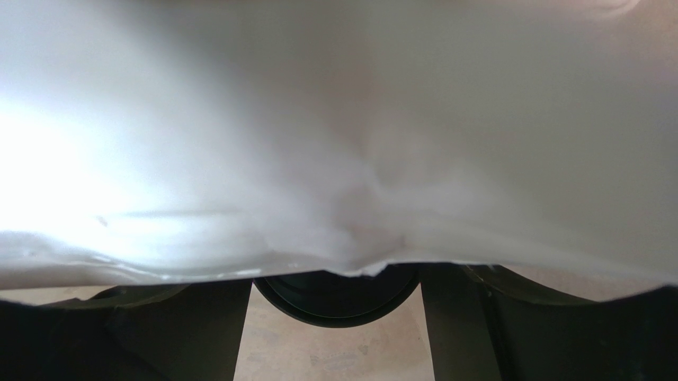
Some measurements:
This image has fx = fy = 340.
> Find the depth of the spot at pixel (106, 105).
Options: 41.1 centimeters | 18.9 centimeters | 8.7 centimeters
18.9 centimeters
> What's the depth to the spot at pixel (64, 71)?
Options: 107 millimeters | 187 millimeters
187 millimeters
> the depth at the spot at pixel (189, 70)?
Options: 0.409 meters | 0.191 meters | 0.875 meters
0.191 meters
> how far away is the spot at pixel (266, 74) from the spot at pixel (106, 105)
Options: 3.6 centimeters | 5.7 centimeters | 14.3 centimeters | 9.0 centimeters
9.0 centimeters
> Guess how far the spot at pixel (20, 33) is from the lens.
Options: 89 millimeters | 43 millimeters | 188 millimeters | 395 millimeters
188 millimeters
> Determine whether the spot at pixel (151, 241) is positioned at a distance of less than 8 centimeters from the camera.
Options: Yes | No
No
